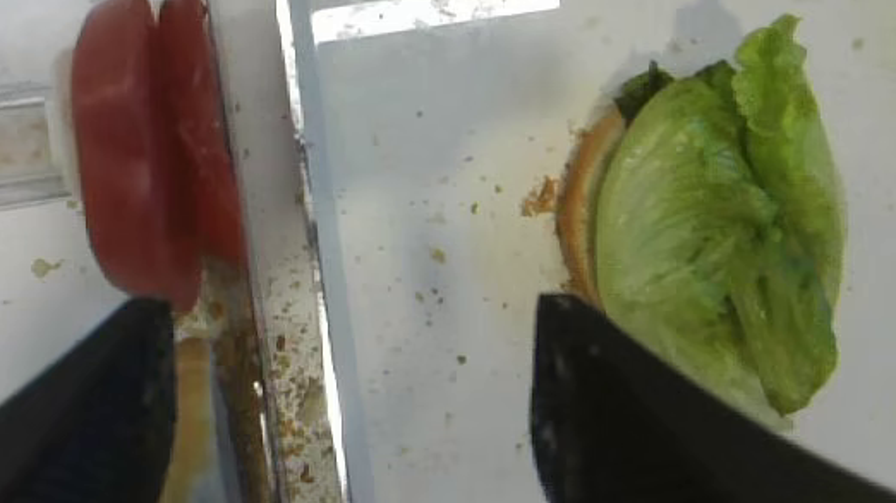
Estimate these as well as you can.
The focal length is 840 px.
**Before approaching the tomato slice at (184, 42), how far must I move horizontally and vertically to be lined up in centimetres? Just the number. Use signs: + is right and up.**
[-4.0, +2.3]

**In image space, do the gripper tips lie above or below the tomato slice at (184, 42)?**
below

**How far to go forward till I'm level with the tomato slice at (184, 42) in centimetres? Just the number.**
9.7

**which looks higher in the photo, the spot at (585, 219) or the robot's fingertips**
the spot at (585, 219)

